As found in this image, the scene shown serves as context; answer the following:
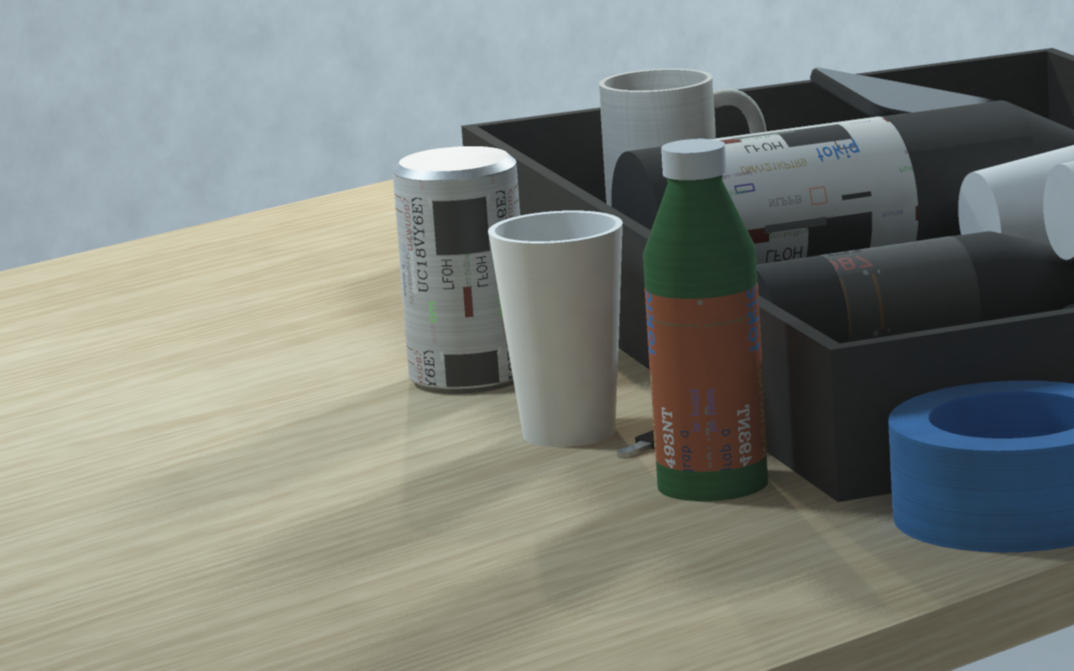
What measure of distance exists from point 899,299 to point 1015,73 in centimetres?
48.4

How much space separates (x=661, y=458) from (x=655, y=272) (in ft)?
0.306

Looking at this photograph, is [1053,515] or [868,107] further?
[868,107]

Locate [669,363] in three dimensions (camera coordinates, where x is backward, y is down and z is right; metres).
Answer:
(-1.775, 0.013, 0.063)

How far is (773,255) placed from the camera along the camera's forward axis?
2121mm

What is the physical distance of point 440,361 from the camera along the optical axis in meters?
1.992

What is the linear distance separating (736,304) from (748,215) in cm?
34.7

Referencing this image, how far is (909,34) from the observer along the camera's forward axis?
16.187ft

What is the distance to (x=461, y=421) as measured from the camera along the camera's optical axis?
1.947 m

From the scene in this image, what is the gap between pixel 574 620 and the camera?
1636mm

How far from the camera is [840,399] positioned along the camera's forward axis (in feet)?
5.775

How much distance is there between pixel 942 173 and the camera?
7.027 ft

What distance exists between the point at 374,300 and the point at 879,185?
1.006 ft

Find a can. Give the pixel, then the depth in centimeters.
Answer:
(454, 266), 197.5 centimeters

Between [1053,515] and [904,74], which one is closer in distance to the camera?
[1053,515]

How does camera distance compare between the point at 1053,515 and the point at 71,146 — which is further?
the point at 71,146

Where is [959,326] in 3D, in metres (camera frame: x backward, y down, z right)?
(-1.777, -0.004, 0.200)

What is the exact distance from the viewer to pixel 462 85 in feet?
15.003
